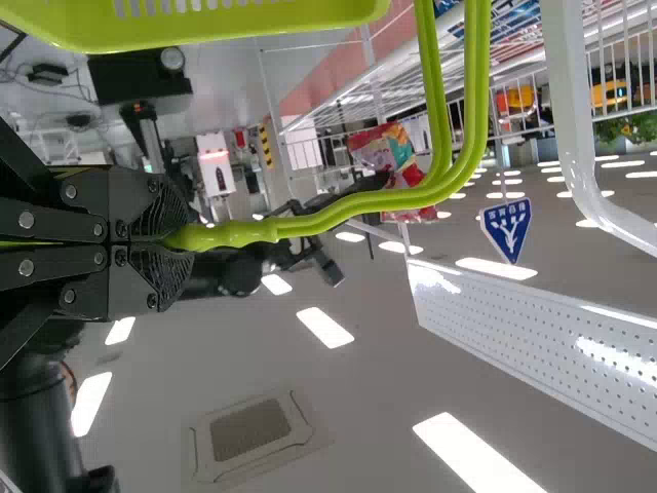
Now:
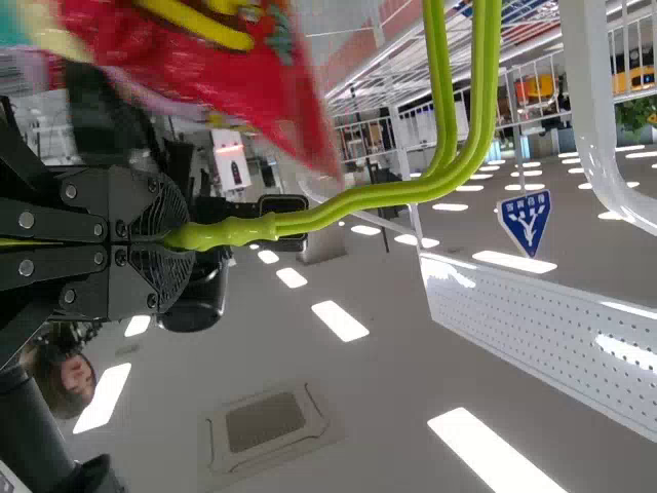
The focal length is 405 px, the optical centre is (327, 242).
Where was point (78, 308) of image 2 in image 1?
on the gripper
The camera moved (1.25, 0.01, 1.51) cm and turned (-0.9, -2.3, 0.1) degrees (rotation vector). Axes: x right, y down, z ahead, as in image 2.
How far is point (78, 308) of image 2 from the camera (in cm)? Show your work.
In image 1: it moves with the camera, so can't triangulate
Depth by eye: about 13.7 cm
